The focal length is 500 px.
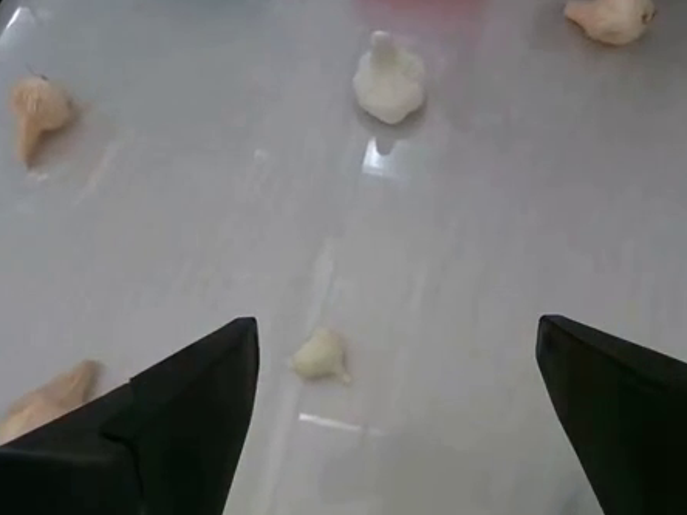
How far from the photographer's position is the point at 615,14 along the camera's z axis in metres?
0.364

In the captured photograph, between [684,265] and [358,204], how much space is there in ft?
0.734

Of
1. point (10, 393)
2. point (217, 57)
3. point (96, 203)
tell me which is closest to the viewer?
point (10, 393)

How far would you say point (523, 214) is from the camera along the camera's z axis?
1.153ft

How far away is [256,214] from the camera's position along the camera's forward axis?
1.208ft

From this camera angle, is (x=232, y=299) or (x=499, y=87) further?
(x=499, y=87)

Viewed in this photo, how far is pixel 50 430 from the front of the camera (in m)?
0.061

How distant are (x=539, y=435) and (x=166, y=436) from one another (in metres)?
0.283

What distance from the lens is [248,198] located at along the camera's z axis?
37.4cm

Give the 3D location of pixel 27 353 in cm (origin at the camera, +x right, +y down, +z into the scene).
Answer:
(-21.7, 6.6, 34.3)

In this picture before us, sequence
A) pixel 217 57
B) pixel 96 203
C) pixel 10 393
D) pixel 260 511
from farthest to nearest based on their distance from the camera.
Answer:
pixel 217 57, pixel 96 203, pixel 10 393, pixel 260 511

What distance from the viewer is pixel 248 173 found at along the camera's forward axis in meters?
0.381

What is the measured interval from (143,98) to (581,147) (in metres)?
0.348

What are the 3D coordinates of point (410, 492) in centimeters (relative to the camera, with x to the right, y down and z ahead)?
(4.0, 13.8, 29.4)

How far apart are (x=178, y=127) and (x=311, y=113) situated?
10.7 centimetres

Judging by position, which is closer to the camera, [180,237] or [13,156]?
[180,237]

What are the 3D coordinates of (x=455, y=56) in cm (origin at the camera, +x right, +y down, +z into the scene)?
(9.1, -16.4, 40.7)

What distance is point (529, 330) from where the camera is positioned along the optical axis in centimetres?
32.2

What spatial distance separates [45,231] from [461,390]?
0.322 metres

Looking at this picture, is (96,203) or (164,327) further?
(96,203)

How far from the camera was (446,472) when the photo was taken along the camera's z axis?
0.296 meters

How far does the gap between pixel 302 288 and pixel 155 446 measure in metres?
0.279

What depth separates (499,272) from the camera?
33.8 cm
